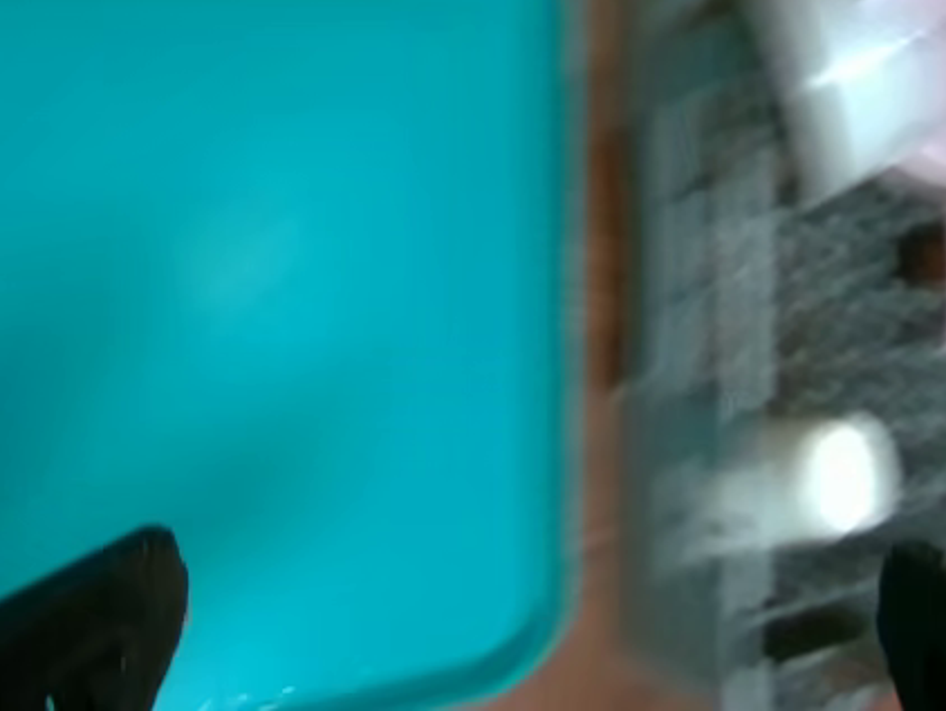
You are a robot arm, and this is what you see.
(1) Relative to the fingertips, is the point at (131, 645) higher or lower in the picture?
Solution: Lower.
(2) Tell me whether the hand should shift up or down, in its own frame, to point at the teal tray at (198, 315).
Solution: Down.
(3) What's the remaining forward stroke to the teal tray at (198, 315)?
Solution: 21.6 cm.
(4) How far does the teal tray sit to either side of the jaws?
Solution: 14.9 cm to the left.
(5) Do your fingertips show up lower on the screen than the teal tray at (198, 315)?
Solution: Yes.
